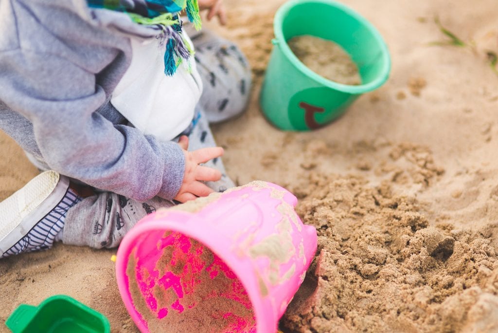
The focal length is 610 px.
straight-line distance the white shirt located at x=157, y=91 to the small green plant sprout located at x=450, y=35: 21.2 in
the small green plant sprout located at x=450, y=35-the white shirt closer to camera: the white shirt
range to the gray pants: 35.9 in
